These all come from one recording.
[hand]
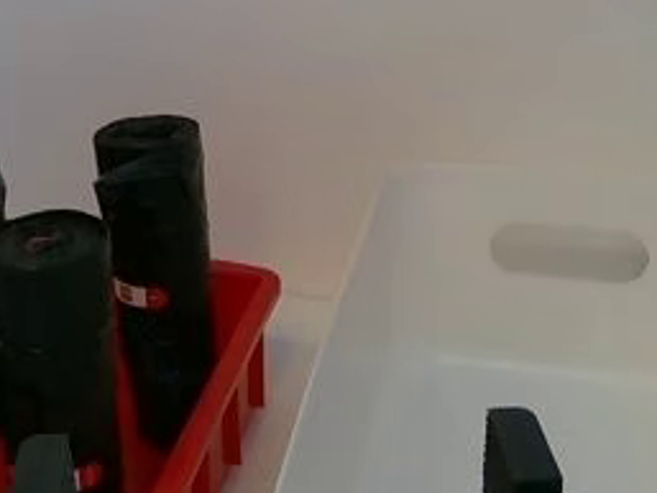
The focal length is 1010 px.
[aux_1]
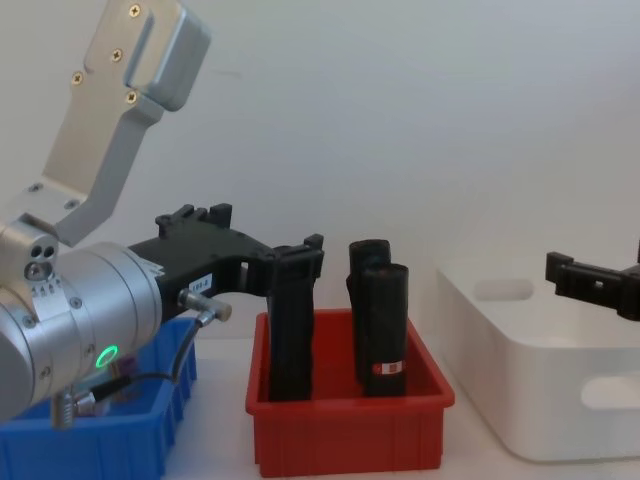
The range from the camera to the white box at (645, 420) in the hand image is 20.7 in.
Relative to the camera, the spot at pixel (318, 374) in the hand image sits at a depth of 14.4 in.
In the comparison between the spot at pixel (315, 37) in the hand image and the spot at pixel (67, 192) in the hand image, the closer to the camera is the spot at pixel (315, 37) in the hand image.
